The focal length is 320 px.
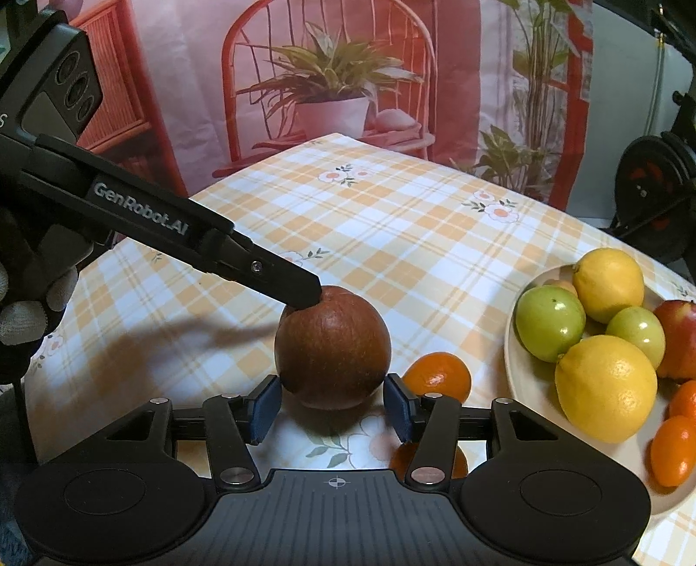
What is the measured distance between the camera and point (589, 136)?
829 millimetres

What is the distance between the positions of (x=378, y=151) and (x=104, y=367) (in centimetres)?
45.4

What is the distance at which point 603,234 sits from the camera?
0.886 feet

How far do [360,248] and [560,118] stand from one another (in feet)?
2.463

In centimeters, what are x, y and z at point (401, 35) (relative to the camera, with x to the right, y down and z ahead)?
(12.5, -49.8, 43.9)

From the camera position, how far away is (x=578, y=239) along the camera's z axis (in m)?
0.265

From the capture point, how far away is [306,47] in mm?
437

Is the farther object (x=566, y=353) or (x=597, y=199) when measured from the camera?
(x=597, y=199)

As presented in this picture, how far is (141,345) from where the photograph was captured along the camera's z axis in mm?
229

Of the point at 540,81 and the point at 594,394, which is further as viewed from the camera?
the point at 540,81

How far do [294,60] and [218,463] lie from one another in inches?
23.98

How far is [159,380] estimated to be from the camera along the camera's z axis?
20.4 cm

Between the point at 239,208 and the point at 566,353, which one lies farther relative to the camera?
the point at 239,208

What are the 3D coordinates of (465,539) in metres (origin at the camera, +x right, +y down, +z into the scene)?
(0.021, 0.037, 0.038)

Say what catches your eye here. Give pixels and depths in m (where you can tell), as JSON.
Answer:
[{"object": "large red-brown round fruit", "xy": [333, 348], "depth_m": 0.123}, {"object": "cream plate", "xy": [518, 375]}]

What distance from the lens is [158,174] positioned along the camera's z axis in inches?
21.15

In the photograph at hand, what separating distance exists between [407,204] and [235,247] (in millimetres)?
258

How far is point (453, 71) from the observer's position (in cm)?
49.9
